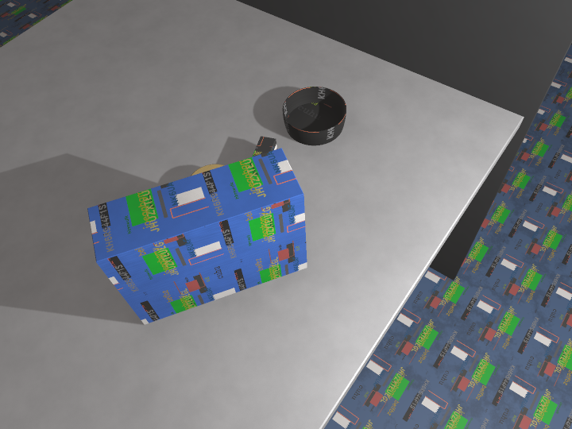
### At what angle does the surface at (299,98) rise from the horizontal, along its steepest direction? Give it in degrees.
Approximately 85 degrees.

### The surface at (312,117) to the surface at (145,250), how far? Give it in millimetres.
Approximately 455 mm.

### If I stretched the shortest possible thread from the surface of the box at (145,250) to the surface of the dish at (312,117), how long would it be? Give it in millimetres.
Approximately 167 mm.

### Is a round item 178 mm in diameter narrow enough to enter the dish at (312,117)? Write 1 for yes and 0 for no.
0

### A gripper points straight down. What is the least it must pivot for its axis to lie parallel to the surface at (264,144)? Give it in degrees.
Approximately 90 degrees.

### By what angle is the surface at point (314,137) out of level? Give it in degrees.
Approximately 86 degrees.

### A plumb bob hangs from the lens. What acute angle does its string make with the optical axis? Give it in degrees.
Approximately 34 degrees.

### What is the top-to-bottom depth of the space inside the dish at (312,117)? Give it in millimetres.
Approximately 35 mm.

